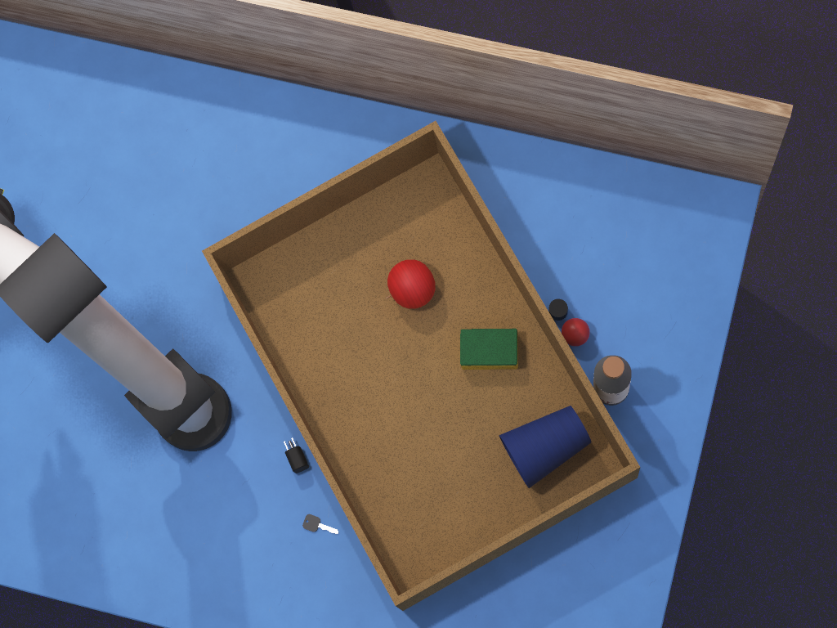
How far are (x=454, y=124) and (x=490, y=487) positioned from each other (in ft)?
1.877

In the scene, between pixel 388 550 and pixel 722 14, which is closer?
pixel 388 550

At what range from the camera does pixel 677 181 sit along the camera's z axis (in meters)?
2.873

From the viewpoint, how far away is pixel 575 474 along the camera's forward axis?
2.786 meters

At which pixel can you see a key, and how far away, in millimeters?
(316, 524), 2801 millimeters

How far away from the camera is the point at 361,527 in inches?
106.05

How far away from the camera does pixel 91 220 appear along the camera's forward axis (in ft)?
9.632

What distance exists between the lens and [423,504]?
279.4 centimetres

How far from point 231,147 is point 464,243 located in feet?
1.316

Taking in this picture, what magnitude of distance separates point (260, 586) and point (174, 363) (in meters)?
0.381

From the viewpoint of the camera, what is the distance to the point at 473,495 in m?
2.792

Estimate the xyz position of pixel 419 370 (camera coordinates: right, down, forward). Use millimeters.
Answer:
(2, 85, 2839)

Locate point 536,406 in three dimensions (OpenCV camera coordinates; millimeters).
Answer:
(178, 139, 2813)

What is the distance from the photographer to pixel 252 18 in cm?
279.7

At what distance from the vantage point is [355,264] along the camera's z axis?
113.50 inches

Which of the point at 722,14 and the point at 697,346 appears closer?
the point at 697,346

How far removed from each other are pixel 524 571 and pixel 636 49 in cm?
139.2

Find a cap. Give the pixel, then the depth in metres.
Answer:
(558,309), 2.822 metres
